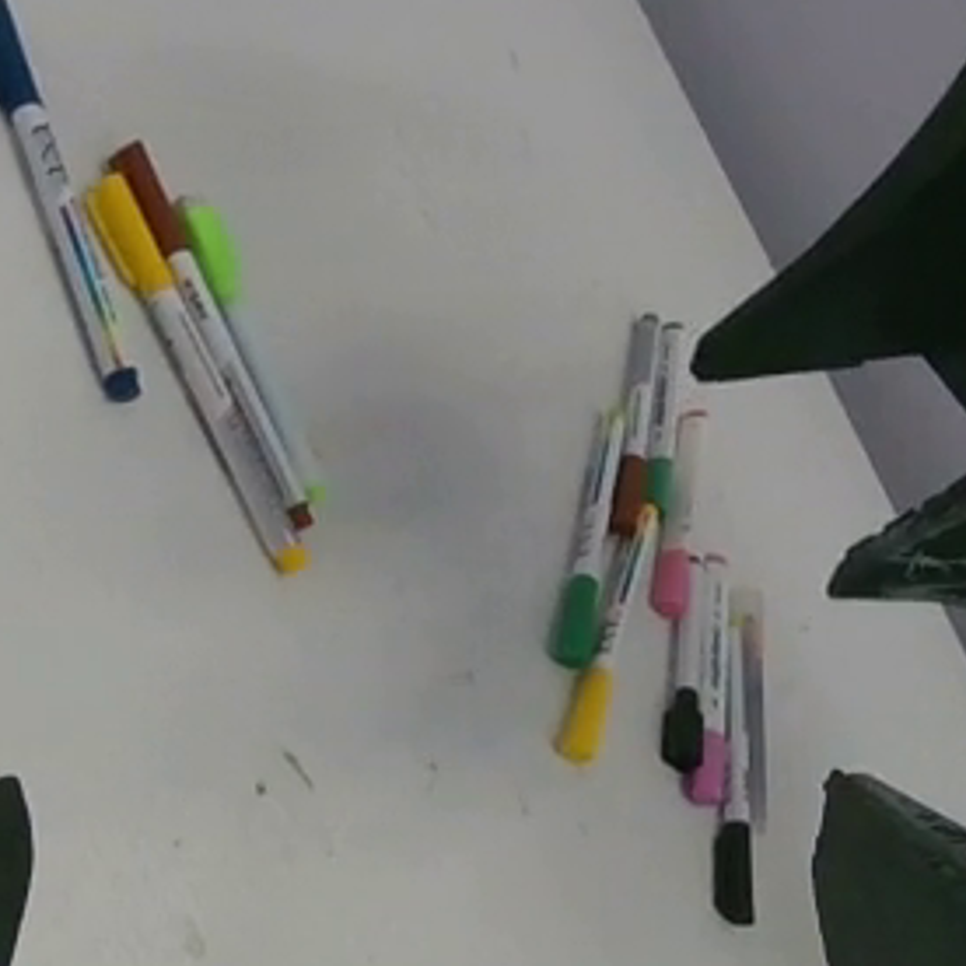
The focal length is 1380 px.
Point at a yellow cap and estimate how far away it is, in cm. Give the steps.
Location: (117, 222)
Opposite edges: (99, 182), (152, 292)
Size in the image = sqrt((152 - 99)**2 + (292 - 182)**2) = 122 px
True size ~ 3.9 cm
Depth = focal length * true size / size in the image = 1380 * 3.9 / 122 = 44.1 cm
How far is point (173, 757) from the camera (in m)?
0.389
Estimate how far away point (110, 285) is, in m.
0.436
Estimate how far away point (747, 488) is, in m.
0.669
